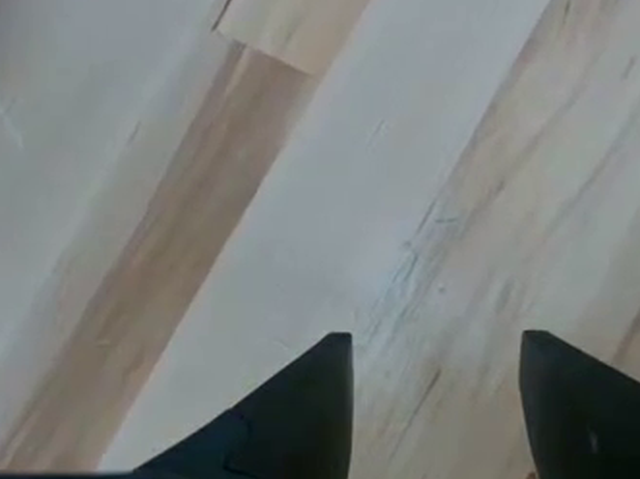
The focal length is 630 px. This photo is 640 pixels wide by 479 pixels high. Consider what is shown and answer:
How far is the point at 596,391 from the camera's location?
7.7 centimetres

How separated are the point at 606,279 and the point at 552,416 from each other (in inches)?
2.48

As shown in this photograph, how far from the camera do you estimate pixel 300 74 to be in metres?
0.17

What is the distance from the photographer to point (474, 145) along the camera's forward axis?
0.15 metres

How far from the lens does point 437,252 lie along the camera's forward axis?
152mm

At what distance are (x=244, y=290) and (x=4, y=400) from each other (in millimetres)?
77

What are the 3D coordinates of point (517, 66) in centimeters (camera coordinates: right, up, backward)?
(5.0, 4.4, -15.5)

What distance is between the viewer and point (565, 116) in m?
0.15

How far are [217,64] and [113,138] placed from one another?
1.48 inches

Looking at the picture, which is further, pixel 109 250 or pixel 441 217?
pixel 109 250

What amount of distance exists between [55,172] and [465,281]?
0.12 metres

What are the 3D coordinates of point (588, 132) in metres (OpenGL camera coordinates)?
(0.065, 0.026, -0.146)

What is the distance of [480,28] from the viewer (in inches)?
6.32

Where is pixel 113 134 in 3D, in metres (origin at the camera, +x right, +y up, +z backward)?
(-0.060, 0.031, -0.190)

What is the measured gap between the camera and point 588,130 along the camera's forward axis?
14.6 cm

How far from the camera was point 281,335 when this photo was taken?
161 mm

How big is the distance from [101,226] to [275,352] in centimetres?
6.5

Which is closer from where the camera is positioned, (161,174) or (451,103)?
(451,103)

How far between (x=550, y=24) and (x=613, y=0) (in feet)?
0.05

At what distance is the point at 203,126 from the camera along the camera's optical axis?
7.11 inches
